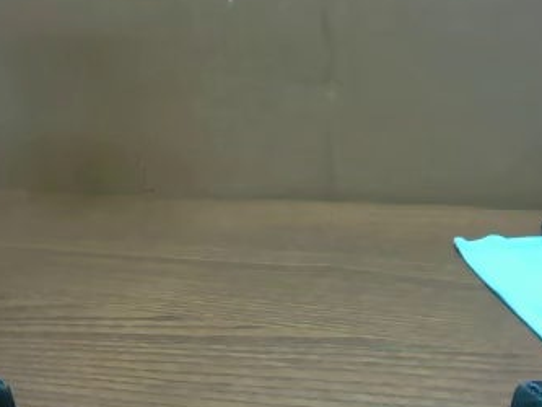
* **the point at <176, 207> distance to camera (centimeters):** 66.3
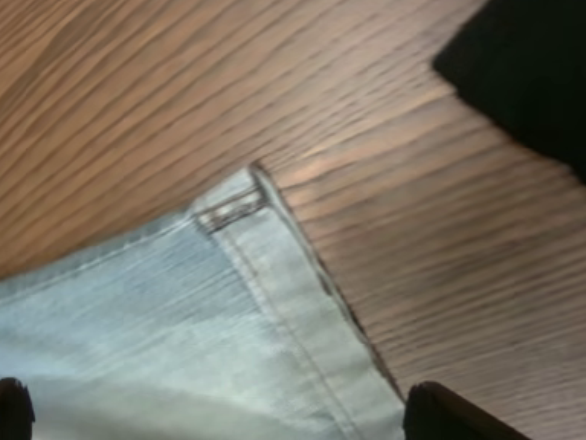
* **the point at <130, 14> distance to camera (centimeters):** 24.0
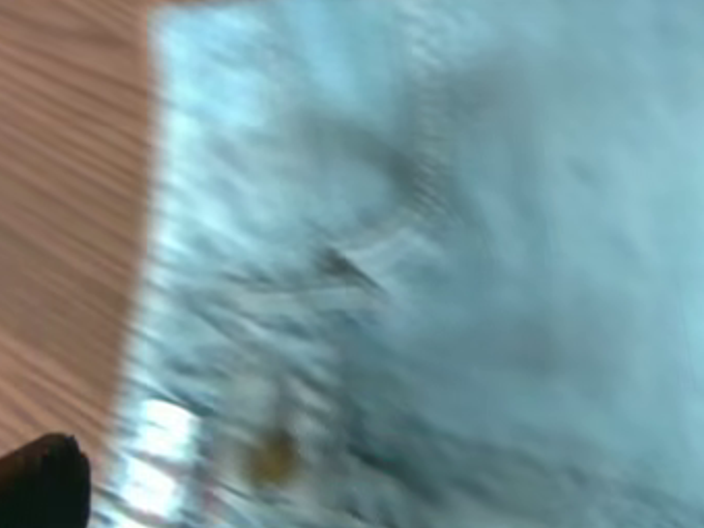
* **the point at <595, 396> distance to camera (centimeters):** 22.3
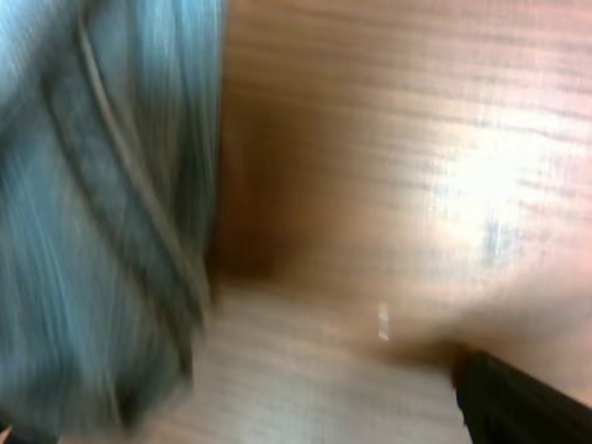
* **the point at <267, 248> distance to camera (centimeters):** 10.4
